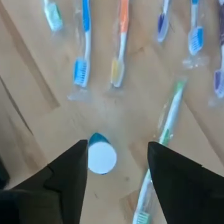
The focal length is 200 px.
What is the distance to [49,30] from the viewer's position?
0.26m

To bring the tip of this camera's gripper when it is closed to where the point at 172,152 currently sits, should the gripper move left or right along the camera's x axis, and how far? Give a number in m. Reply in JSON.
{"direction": "right", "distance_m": 0.023}

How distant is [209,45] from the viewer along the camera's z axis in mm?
273

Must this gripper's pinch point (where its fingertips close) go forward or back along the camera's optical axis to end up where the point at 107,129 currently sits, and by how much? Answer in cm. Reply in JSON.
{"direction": "forward", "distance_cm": 14.2}

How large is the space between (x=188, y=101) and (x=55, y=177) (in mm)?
232

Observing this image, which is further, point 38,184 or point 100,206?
point 100,206

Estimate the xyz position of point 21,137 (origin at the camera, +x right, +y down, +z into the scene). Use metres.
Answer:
(-0.113, 0.032, 0.245)

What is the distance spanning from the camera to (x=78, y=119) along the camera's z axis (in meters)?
0.25

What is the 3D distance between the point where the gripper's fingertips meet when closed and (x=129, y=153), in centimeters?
14.3

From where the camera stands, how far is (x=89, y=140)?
0.24 m

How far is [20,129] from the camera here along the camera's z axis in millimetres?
246

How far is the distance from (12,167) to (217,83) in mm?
277

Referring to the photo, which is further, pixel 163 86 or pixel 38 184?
pixel 163 86

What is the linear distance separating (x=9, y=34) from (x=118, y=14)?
0.489 ft

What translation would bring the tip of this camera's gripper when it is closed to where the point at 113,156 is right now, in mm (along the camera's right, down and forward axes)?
(-3, 18, 65)

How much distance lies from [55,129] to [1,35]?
146 mm

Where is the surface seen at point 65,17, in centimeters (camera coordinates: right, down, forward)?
(-6.2, -12.6, 26.7)

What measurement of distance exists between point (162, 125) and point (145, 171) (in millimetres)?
59

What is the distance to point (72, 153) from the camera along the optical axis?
86mm

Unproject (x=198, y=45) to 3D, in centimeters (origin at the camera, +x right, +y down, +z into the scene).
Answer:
(11.2, -8.7, 27.0)

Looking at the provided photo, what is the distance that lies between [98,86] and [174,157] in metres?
0.19

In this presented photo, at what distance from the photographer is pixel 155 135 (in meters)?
0.25

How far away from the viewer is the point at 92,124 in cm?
25.2

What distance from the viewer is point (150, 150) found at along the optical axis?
100 millimetres
